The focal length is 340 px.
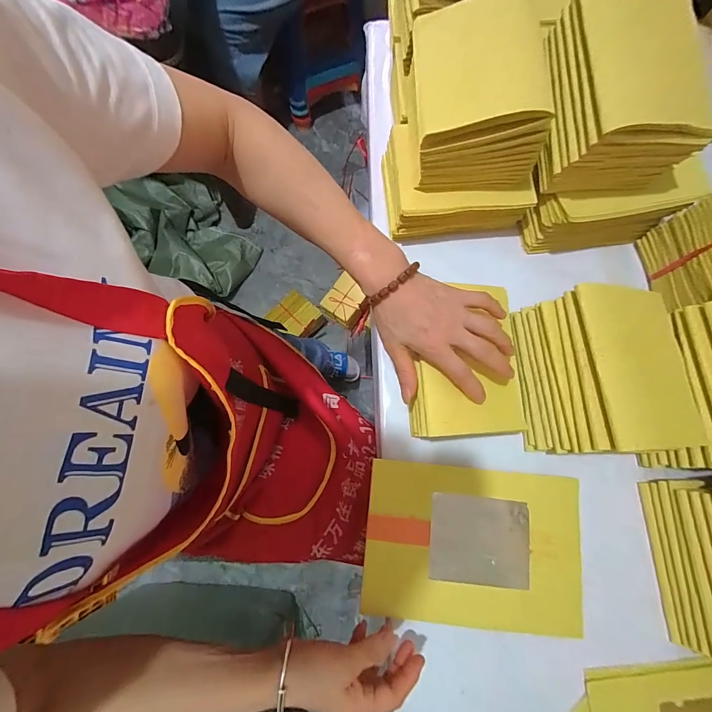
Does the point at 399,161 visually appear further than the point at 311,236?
Yes

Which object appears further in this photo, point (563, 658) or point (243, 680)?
point (563, 658)

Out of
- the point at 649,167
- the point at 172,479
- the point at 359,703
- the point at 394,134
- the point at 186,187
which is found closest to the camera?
the point at 172,479

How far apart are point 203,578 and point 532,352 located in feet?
4.322

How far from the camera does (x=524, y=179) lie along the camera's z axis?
1.263 feet

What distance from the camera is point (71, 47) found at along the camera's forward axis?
7.04 inches

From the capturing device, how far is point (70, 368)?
169 millimetres

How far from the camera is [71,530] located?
171 millimetres

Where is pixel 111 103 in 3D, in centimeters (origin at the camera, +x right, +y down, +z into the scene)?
(-14.0, -14.5, 19.8)

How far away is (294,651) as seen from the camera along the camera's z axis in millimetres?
291

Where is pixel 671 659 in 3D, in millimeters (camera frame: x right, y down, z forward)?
(326, 314, 349)

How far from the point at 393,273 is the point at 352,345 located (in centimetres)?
104.4

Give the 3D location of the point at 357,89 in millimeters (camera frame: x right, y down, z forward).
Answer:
(9, -1177, 1523)

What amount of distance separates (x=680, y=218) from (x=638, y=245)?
5.8 cm

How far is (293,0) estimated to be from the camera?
3.286 ft

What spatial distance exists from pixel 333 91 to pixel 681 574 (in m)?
1.846

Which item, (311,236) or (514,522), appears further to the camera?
(514,522)

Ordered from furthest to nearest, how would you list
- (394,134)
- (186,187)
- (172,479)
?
(186,187)
(394,134)
(172,479)

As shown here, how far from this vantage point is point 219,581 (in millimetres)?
1177

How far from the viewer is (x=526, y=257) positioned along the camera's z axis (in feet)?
1.491

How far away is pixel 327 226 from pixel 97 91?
0.162 metres

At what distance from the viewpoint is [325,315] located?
4.366 ft

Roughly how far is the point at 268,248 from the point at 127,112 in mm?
1268
